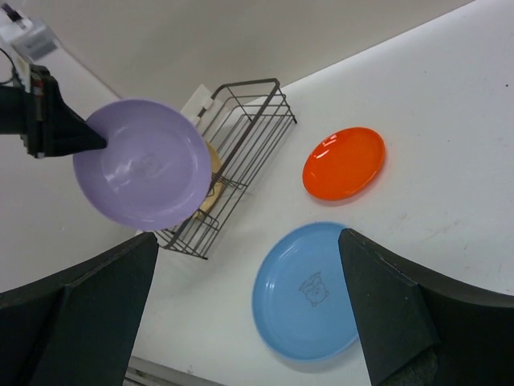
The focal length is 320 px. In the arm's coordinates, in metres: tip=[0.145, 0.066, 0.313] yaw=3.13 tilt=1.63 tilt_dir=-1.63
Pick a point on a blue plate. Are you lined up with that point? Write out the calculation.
Blue plate: at (303, 319)
Spot straight below the gripper: (433, 377)
Error right in the image ~ -0.136 m
Error up in the image ~ 0.091 m
Image right, in the arm's axes = (cos(yaw), sin(yaw)) = (cos(3.13), sin(3.13)) = (-1.000, 0.012)
Image up, in the arm's axes = (-sin(yaw), cos(yaw)) = (-0.012, -1.000)
Move = error right * image right + error up * image up = -0.136 * (-1.000, 0.012) + 0.091 * (-0.012, -1.000) = (0.135, -0.093) m
New position = tip + move = (0.145, 0.066) + (0.135, -0.093) = (0.280, -0.027) m
Length of the move = sqrt(0.135**2 + (-0.093)**2) = 0.164 m
Lined up (within 0.02 m)? 0.164 >= 0.02, so no
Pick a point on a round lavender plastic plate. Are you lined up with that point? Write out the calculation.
Round lavender plastic plate: at (147, 181)
Spot straight below the gripper: (433, 377)
Error right in the image ~ -0.260 m
Error up in the image ~ 0.263 m
Image right, in the arm's axes = (cos(yaw), sin(yaw)) = (cos(3.13), sin(3.13)) = (-1.000, 0.012)
Image up, in the arm's axes = (-sin(yaw), cos(yaw)) = (-0.012, -1.000)
Move = error right * image right + error up * image up = -0.260 * (-1.000, 0.012) + 0.263 * (-0.012, -1.000) = (0.257, -0.266) m
New position = tip + move = (0.145, 0.066) + (0.257, -0.266) = (0.402, -0.200) m
Length of the move = sqrt(0.257**2 + (-0.266)**2) = 0.370 m
Lined up (within 0.02 m)? 0.370 >= 0.02, so no
